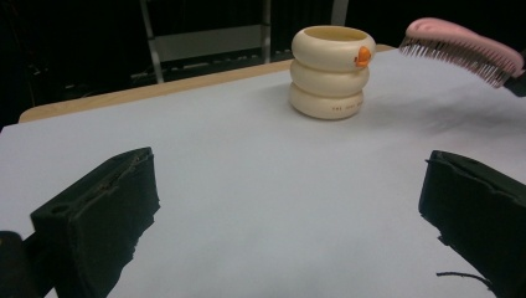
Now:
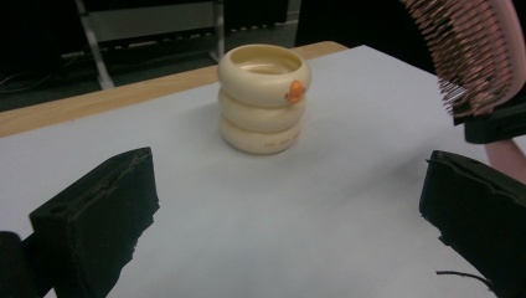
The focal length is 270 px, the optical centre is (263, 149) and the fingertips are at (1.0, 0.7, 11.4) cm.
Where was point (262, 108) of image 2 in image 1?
[332, 73]
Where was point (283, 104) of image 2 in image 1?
[351, 69]
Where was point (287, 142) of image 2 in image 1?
[352, 107]
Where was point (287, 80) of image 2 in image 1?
[355, 46]
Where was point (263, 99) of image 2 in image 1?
[334, 63]
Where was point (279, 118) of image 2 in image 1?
[347, 82]
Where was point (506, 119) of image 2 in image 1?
out of view
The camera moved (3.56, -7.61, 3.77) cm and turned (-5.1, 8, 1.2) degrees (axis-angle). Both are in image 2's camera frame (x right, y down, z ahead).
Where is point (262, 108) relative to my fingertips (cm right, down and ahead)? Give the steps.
Match in image 1: (332, 73)
Lens distortion: small
Without the rotation = (332, 73) rotated by (5.1, -8, -1.2) degrees = (293, 48)
Disparity in y = 48 − 108 = -60 px
Pixels from centre = 48 − 149 = -101 px
Depth = (focal length × move down − pixels from centre × move ahead) ÷ disparity = (270 × (-7.61) − (-101) × 3.77) ÷ (-60) = (-2054.7 − (-380.77)) ÷ (-60) = -1673.93 ÷ (-60) = 27.9 cm
Right of the camera = (x − centre x) × depth ÷ focal length = (262 − 263) × 27.9 ÷ 270 = -0.1 cm
Down from the camera = (y − centre y) × depth ÷ focal length = (108 − 149) × 27.9 ÷ 270 = -4.2 cm
Offset = (right, down, depth) − fingertips = (-0.1, -4.2, 27.9) − (1.0, 0.7, 11.4) = (-1.1, -4.9, 16.5) cm
Between the fingers? no
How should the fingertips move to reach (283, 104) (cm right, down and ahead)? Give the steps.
Match in image 1: (351, 69)
Lens distortion: small
Without the rotation = (351, 69) rotated by (5.1, -8, -1.2) degrees = (311, 44)
Disparity in y = 44 − 104 = -60 px
Pixels from centre = 44 − 149 = -105 px
Depth = (focal length × move down − pixels from centre × move ahead) ÷ disparity = (270 × (-7.61) − (-105) × 3.77) ÷ (-60) = (-2054.7 − (-395.85)) ÷ (-60) = -1658.85 ÷ (-60) = 27.6 cm
Right of the camera = (x − centre x) × depth ÷ focal length = (283 − 263) × 27.6 ÷ 270 = 2.0 cm
Down from the camera = (y − centre y) × depth ÷ focal length = (104 − 149) × 27.6 ÷ 270 = -4.6 cm
Offset = (right, down, depth) − fingertips = (2.0, -4.6, 27.6) − (1.0, 0.7, 11.4) = (1.0, -5.3, 16.2) cm
Between the fingers? no
